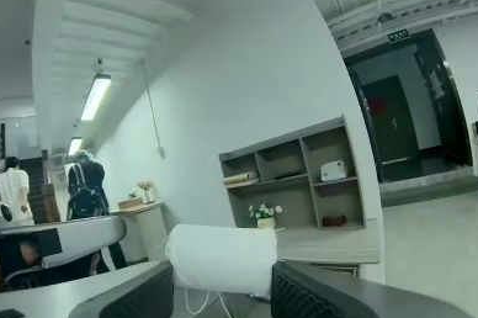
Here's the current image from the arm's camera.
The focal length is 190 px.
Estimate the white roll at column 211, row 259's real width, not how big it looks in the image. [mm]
Approximately 34 mm.

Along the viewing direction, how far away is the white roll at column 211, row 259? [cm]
I'd say 8.7 cm.

